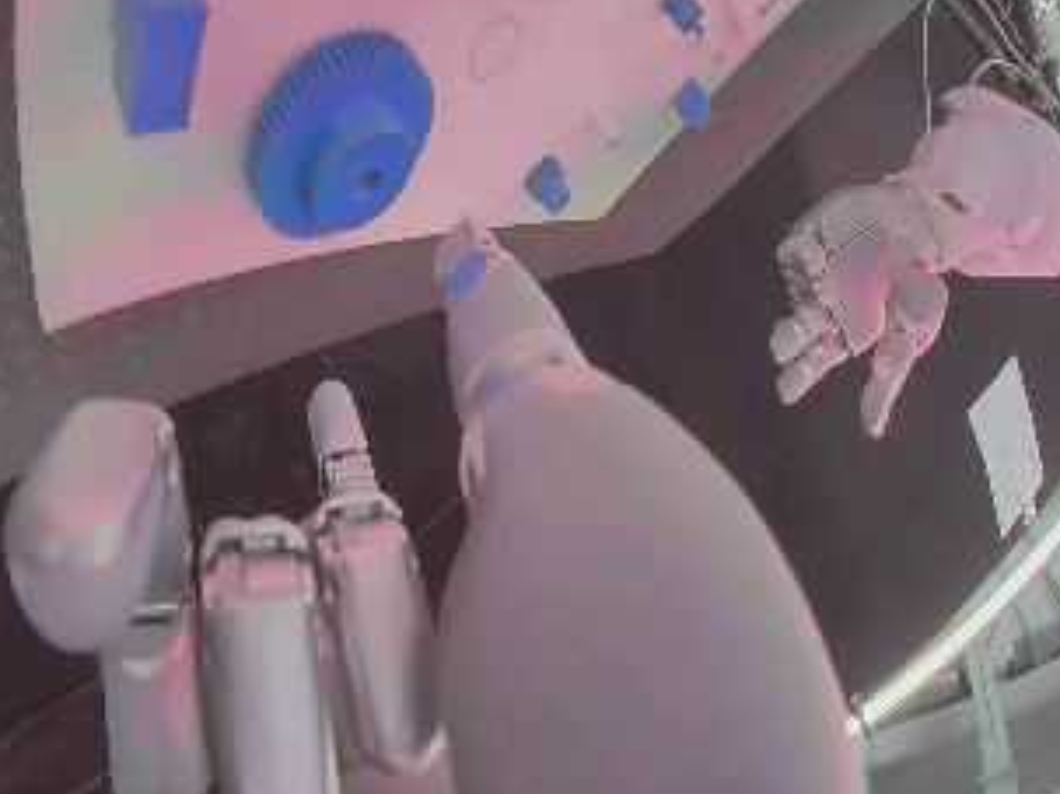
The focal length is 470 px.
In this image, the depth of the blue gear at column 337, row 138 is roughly 11.1cm.
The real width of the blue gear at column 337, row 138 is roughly 5.6cm.
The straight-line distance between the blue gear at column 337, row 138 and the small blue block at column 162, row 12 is 6.3cm.
